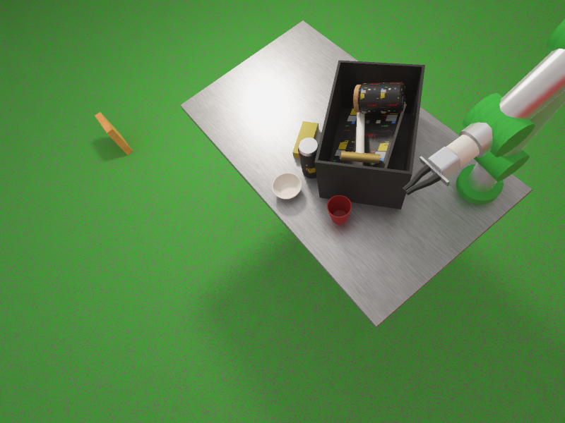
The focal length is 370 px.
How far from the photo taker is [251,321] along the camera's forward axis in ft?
6.45

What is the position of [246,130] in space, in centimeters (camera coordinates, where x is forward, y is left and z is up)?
(139.8, 13.3, 30.5)

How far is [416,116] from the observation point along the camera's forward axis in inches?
41.27

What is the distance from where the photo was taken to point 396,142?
1.27 m

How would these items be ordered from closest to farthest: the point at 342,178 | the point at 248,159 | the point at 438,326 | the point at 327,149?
the point at 342,178
the point at 327,149
the point at 248,159
the point at 438,326

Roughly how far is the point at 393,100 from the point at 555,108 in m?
0.39

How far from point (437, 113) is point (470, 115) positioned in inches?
64.01

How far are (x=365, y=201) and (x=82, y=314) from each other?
5.896ft

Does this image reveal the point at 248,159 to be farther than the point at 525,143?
Yes

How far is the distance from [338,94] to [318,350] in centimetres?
124.2

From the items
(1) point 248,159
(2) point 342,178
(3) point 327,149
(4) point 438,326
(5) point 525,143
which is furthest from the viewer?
(4) point 438,326

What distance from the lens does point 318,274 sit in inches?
79.33

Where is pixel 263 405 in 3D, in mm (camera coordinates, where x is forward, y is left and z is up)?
(1793, 93, -929)

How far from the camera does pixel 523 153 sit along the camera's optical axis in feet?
3.12

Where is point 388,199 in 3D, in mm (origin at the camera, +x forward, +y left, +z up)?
(1136, -323, 35)

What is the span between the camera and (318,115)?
1375 mm

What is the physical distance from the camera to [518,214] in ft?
6.51

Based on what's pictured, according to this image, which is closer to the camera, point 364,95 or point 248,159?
point 364,95

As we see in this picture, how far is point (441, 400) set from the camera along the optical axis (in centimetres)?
168.9

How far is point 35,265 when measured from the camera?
2.31m

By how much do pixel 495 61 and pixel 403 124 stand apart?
1.61 metres

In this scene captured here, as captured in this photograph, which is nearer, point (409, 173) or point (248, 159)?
point (409, 173)

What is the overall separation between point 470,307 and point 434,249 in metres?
0.94
